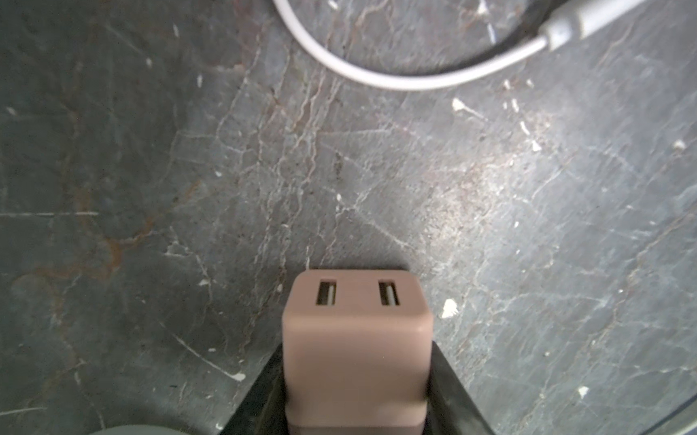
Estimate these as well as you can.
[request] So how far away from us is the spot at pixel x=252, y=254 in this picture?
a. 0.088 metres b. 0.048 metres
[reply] a
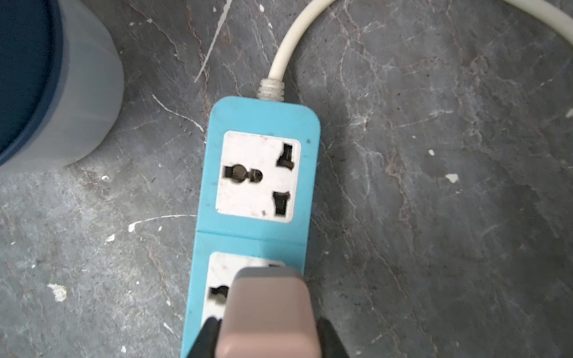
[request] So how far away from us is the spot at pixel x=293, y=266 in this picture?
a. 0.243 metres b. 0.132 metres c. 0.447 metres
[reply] b
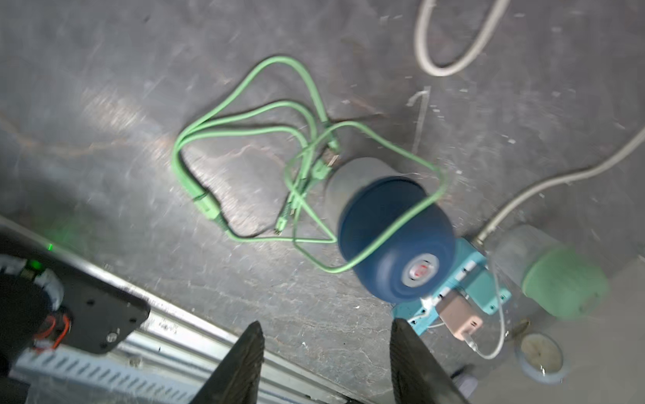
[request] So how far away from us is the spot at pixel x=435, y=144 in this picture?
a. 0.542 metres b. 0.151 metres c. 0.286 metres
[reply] c
